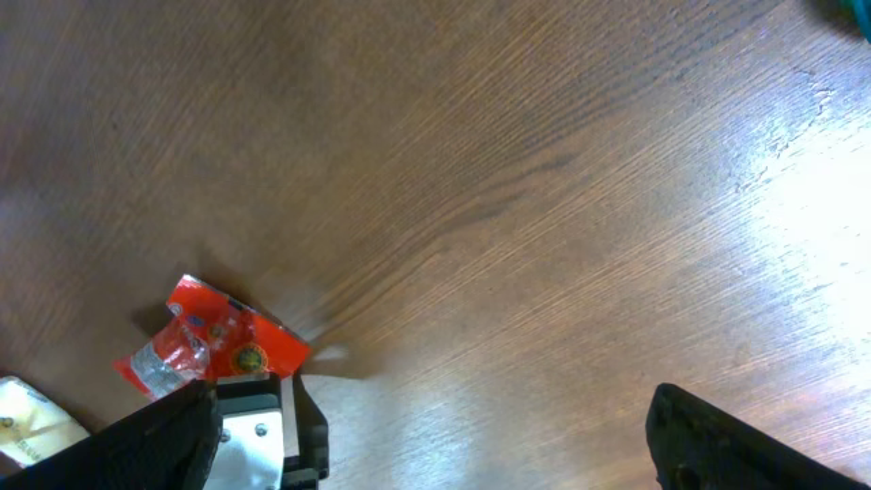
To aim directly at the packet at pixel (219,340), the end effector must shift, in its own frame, down.
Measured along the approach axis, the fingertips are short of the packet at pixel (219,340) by 22 centimetres.
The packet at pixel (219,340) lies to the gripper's left.
